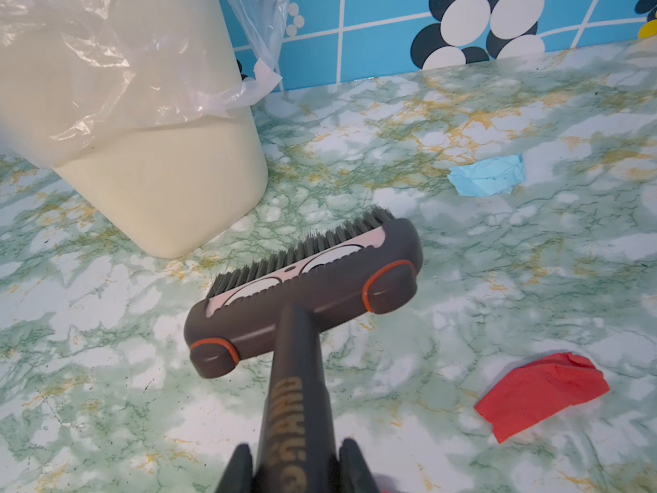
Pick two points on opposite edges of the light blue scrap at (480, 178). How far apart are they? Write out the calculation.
Actual size ≈ 7.2 cm
Opposite edges: (454, 185), (524, 168)
Apparent size = √((524 - 454)² + (185 - 168)²) = 72 px
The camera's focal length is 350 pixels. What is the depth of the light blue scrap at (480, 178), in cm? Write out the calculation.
Depth = focal length · actual size / apparent size = 350 · 7.2 / 72 = 35.0 cm
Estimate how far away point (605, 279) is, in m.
0.297
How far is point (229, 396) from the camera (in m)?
0.320
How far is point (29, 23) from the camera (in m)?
0.193
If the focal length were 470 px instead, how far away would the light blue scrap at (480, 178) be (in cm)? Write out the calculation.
Depth = focal length · actual size / apparent size = 470 · 7.2 / 72 = 47.0 cm
